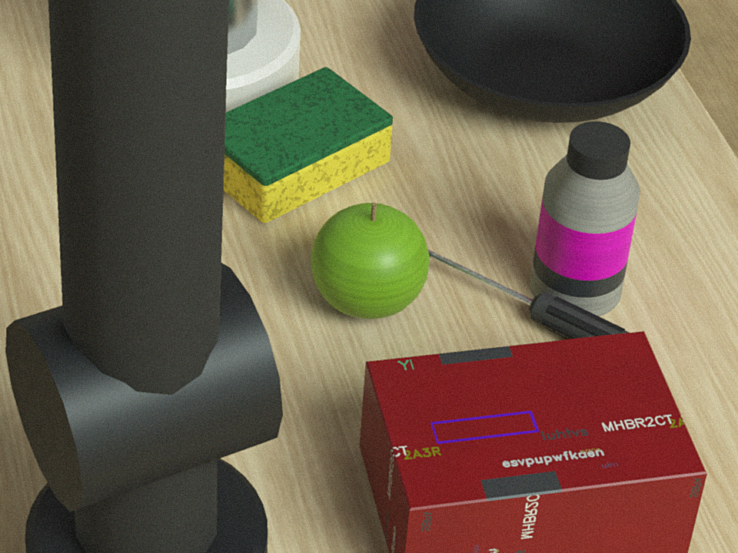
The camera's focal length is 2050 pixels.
Find the depth of the spot at [556, 143]. [inches]
45.5 inches.

What's the depth of the bowl located at [555, 52] in this frame? [inches]
47.8 inches.

How far does the box located at [530, 450] lie from the point of view of this shot? [inches]
35.4 inches.

Distance of the sponge located at [302, 143] from the lens? [inches]
43.0 inches.

Let me check the distance from the screwdriver located at [548, 309] to the sponge located at [302, 143]. [inches]
6.5 inches.

Is the screwdriver located at [548, 309] less than 17 inches out from the lens? Return a boolean.
False

depth check: the spot at [118, 104] beyond the spot at [280, 21]? Return a boolean.
False

Need to know the nearer one: the spot at [88, 511] or the spot at [48, 104].
The spot at [88, 511].

